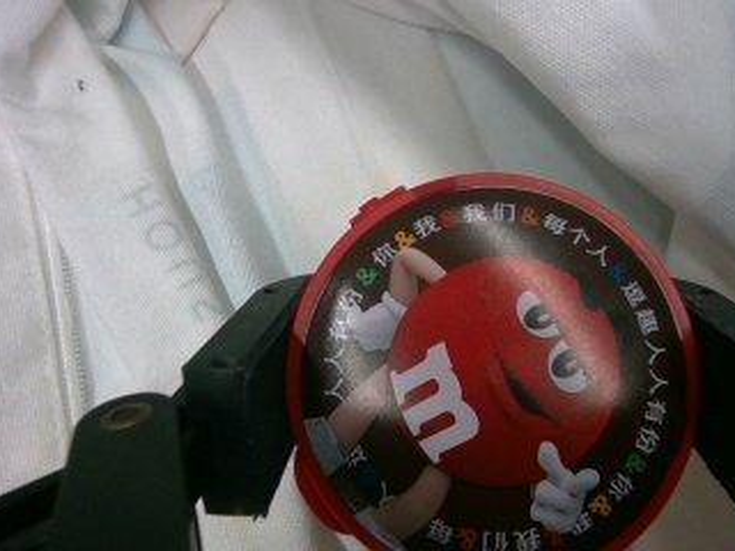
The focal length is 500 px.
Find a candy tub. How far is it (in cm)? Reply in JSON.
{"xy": [492, 368], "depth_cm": 7.5}
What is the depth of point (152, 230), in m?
0.137
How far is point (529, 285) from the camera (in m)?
0.078
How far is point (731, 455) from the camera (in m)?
0.068
